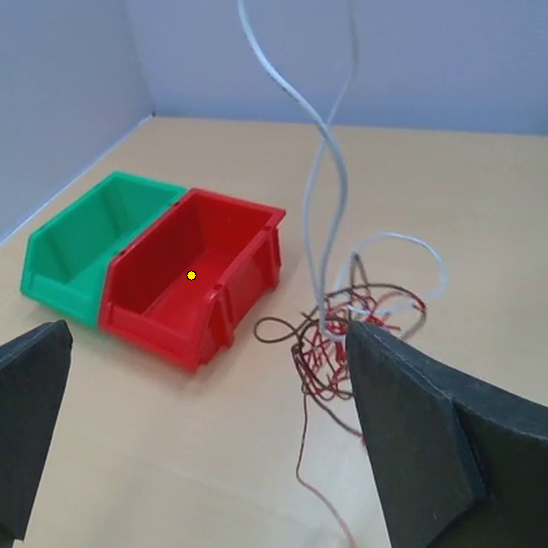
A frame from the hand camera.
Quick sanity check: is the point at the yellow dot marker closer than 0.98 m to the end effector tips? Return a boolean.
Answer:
True
